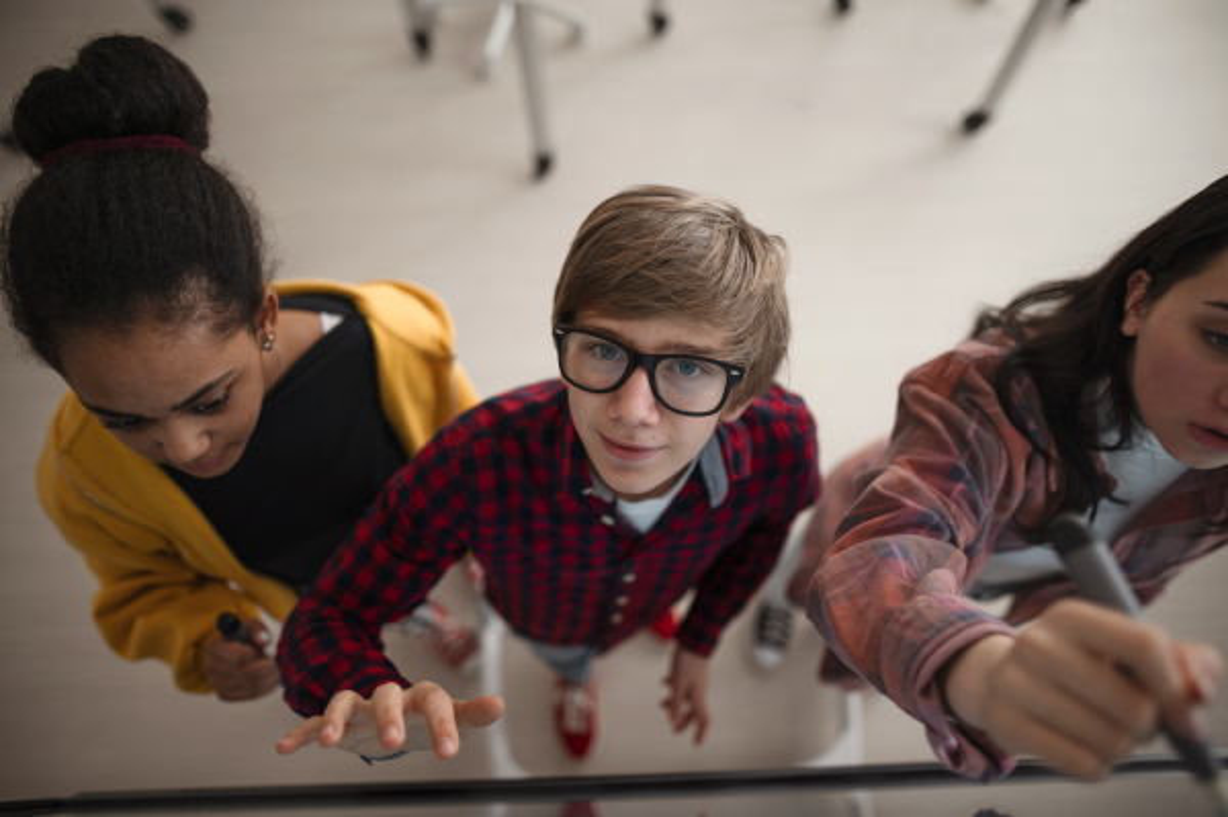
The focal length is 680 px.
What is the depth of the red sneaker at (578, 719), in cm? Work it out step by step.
Edges: (576, 684), (576, 761)
Physical size parallel to the image plane ≈ 13.6 cm
Size in the image = 761 - 684 = 77 px
Distance = focal length * physical size / size in the image = 680 * 13.6 / 77 = 120.1 cm
